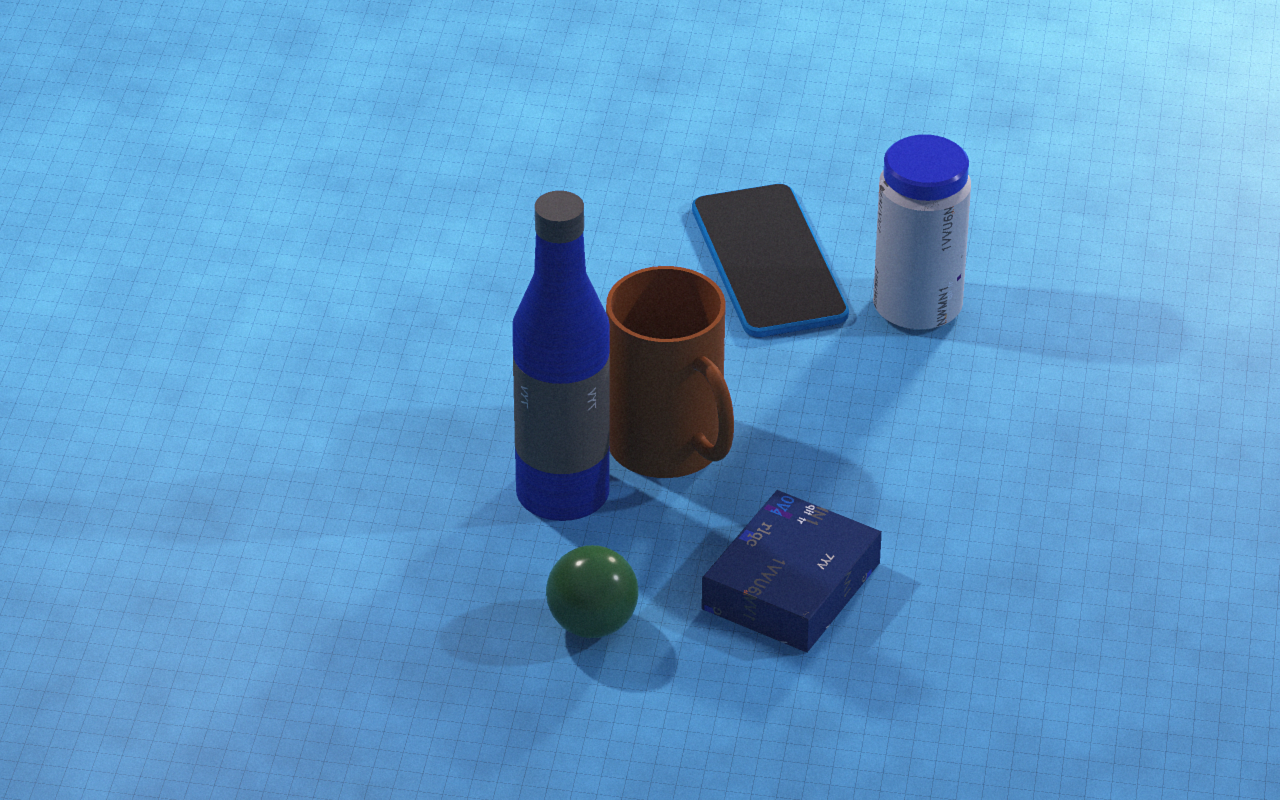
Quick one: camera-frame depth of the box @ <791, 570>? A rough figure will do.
Roughly 2.6 m
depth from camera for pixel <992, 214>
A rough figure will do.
Roughly 2.9 m
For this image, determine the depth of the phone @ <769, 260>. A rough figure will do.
Roughly 2.8 m
